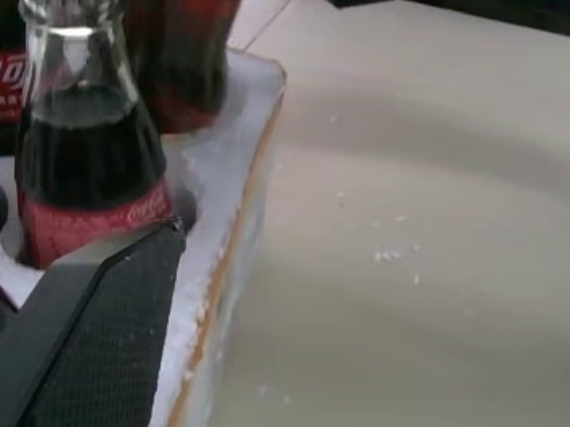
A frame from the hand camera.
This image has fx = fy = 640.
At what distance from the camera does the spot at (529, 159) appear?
44 cm
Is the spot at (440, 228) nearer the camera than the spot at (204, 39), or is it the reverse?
the spot at (204, 39)
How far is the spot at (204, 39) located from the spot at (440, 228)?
19 cm
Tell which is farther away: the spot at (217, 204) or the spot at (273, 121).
the spot at (273, 121)
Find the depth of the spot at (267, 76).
30 cm
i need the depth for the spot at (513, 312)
32 cm
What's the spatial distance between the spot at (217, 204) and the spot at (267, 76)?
9 cm
